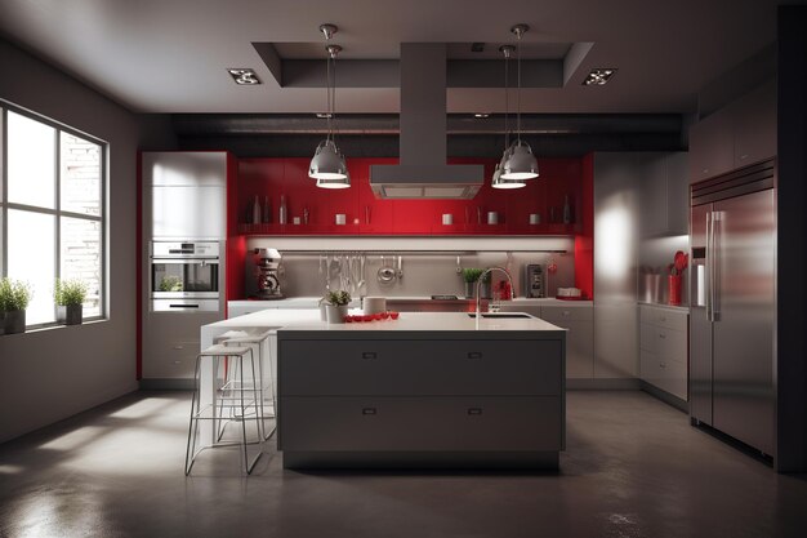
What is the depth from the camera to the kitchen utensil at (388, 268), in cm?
700.0
